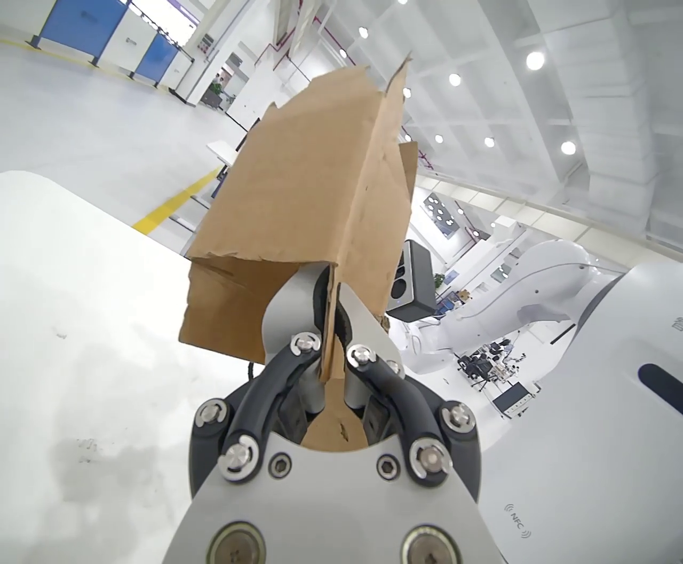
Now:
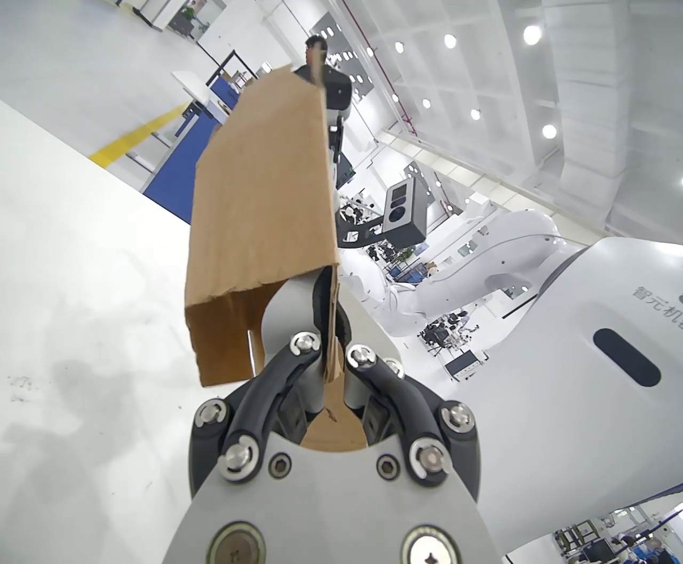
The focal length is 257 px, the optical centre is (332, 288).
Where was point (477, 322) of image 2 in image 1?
[523, 350]
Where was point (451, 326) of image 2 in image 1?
[494, 356]
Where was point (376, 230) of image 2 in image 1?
moved
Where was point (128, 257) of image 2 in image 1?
[175, 319]
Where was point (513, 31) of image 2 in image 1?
[515, 61]
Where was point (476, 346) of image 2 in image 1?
[525, 377]
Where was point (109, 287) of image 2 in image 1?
[159, 348]
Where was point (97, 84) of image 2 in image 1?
[142, 158]
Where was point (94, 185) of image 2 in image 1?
[146, 256]
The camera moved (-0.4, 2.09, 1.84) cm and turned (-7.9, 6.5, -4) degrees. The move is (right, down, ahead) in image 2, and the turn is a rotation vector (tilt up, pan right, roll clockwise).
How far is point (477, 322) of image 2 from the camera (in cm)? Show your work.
Match in image 1: (523, 350)
Lens distortion: small
Without the rotation = (523, 350) rotated by (7.9, -6.5, 4) degrees = (474, 321)
Disparity in x = 474 - 477 = -3 px, too small to triangulate
Estimated depth ≈ 628.3 cm
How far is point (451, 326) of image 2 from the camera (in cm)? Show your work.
Match in image 1: (494, 356)
Lens distortion: small
Without the rotation = (494, 356) rotated by (7.9, -6.5, 4) degrees = (449, 325)
Disparity in x = 449 - 451 = -2 px, too small to triangulate
Estimated depth ≈ 598.6 cm
